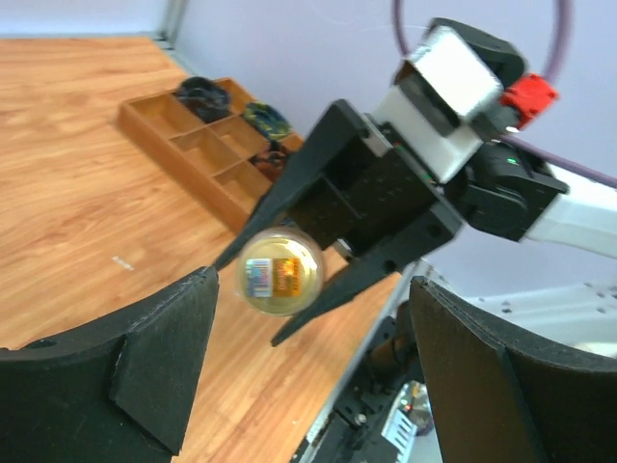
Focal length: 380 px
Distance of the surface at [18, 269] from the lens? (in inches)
Maybe 15.1 inches.
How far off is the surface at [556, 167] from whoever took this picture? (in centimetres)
It's 30.8 centimetres away.
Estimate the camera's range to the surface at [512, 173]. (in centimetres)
I'd estimate 27.4 centimetres.
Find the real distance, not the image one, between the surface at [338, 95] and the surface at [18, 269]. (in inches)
About 22.7 inches.
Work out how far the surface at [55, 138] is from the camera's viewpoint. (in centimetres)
50.3 centimetres or so.
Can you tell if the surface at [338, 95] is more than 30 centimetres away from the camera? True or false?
true
